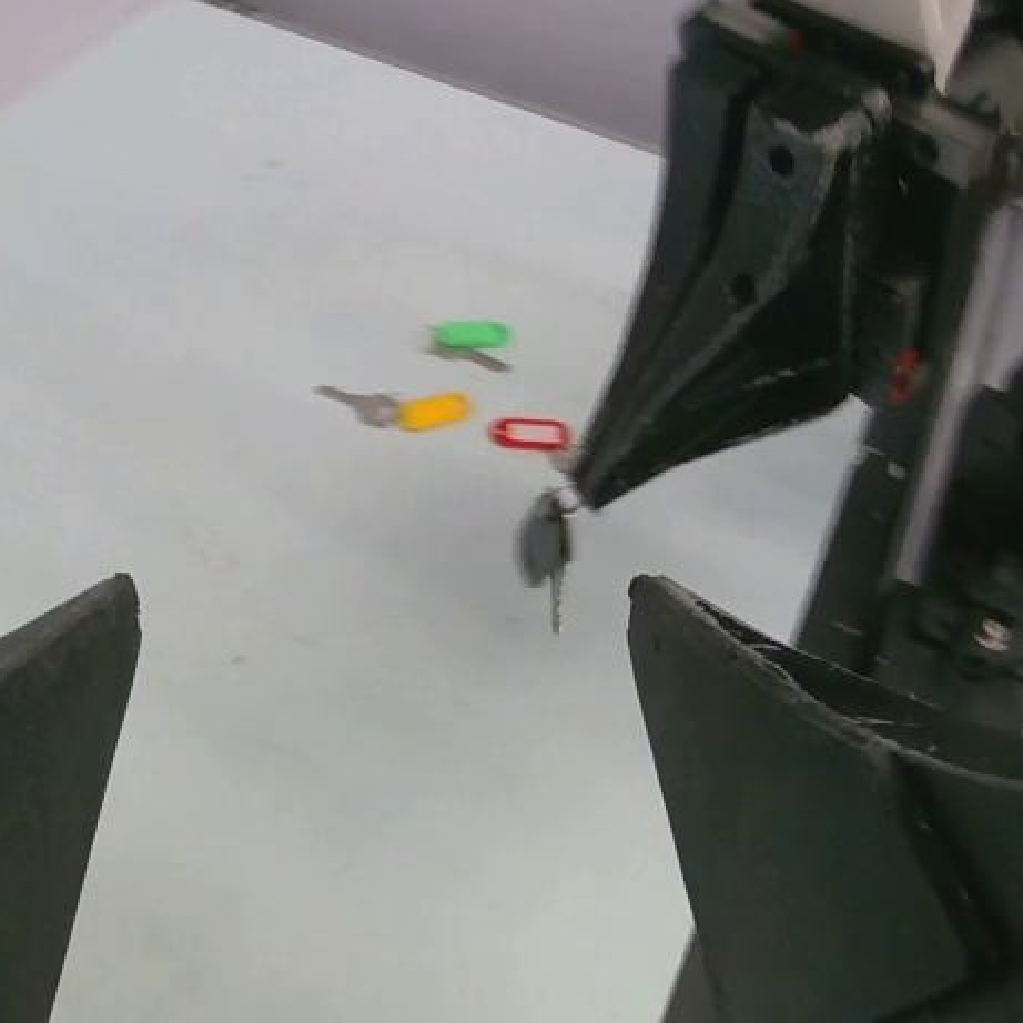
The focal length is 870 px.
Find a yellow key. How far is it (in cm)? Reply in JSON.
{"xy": [438, 411], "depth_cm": 53.9}
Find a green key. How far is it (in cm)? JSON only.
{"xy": [462, 333], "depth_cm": 57.4}
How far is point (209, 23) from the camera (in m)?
0.792
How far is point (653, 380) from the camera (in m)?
0.230
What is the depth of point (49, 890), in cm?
11.1
